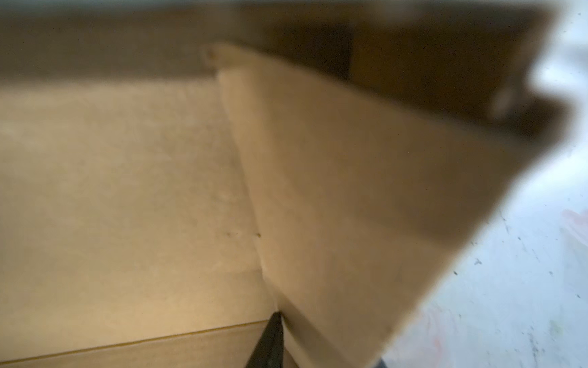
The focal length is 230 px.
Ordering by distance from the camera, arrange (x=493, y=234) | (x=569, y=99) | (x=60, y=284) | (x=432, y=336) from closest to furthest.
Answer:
1. (x=60, y=284)
2. (x=432, y=336)
3. (x=493, y=234)
4. (x=569, y=99)

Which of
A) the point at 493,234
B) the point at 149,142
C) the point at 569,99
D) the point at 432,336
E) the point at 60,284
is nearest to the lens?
the point at 149,142

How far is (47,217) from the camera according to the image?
6.4 cm

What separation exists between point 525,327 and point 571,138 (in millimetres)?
181

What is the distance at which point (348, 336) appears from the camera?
67mm

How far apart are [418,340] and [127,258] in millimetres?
162

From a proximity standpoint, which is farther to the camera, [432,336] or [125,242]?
[432,336]

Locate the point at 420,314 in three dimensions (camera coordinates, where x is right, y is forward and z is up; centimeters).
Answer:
(8.4, 14.2, -8.1)

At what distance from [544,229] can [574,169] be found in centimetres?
7.4

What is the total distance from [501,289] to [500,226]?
4.5 centimetres

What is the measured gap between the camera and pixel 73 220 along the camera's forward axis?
0.065 metres

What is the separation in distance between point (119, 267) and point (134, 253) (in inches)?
0.41

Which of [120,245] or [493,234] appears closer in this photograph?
[120,245]

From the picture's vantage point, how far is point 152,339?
130 mm

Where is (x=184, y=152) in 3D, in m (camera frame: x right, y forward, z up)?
(-0.025, 0.055, 0.007)

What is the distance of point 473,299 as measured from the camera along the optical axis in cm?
14.7

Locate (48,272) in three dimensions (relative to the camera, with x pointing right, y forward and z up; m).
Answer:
(-0.078, 0.079, -0.027)

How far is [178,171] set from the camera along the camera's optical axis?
0.058m

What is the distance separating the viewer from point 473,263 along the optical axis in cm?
15.6

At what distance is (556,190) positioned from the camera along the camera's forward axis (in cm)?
18.0

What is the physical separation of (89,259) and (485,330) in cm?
21.6

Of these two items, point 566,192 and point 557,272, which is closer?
point 557,272

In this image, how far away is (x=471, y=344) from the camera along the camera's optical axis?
13.8cm
